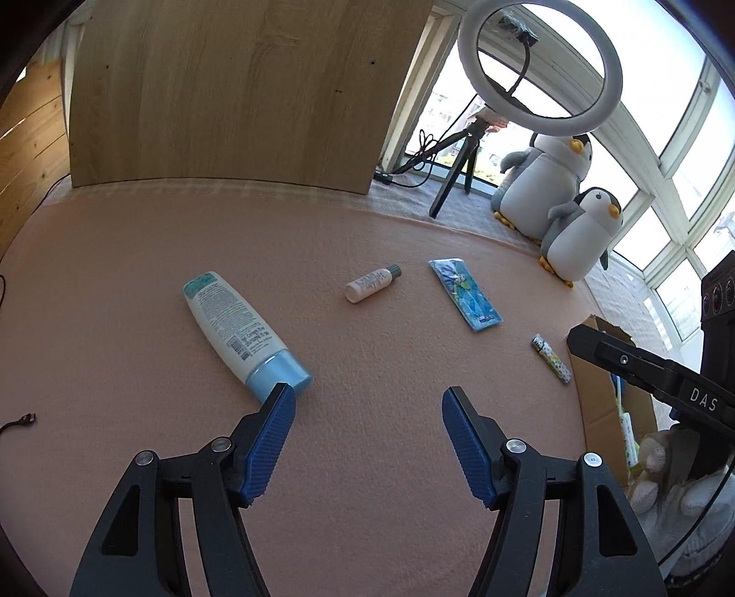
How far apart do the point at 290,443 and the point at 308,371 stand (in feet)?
0.188

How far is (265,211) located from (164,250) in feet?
0.453

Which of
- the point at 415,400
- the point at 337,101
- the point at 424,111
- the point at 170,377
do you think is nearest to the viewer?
the point at 170,377

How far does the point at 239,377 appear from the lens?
189 mm

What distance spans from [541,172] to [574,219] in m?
0.119

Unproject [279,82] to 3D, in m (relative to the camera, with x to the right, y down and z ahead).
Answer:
(-0.118, -0.303, 0.265)

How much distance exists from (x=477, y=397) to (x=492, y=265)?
0.234 meters

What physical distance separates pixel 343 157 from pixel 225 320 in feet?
0.968

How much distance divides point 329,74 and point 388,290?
30.2 cm

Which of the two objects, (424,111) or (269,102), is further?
(424,111)

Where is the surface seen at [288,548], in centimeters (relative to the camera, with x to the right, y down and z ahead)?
(-5.6, 16.4, 14.0)

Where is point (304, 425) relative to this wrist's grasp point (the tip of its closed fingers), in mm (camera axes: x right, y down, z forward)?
(-49, 51, 71)

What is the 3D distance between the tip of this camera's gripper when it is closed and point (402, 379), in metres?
0.126

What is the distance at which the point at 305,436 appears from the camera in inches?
7.73

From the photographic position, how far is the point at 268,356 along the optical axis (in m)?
0.193

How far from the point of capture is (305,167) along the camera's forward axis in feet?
1.200

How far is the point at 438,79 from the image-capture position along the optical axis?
38.0cm

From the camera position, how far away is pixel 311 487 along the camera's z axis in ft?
0.571

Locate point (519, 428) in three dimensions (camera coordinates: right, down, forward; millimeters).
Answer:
(161, 123, 254)

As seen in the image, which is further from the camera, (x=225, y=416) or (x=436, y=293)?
(x=436, y=293)

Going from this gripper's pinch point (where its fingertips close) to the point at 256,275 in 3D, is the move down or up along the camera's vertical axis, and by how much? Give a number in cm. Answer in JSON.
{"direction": "up", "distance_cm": 7.3}

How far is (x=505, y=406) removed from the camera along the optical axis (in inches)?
10.45

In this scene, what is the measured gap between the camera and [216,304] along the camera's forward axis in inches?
8.18

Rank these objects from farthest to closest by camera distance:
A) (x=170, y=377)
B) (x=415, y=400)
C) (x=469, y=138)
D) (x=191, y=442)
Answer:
(x=469, y=138)
(x=415, y=400)
(x=170, y=377)
(x=191, y=442)

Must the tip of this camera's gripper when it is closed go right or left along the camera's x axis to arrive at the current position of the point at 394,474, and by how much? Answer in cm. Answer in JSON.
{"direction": "right", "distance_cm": 2.0}

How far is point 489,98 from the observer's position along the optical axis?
1.020 feet

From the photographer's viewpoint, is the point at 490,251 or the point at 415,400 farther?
the point at 490,251
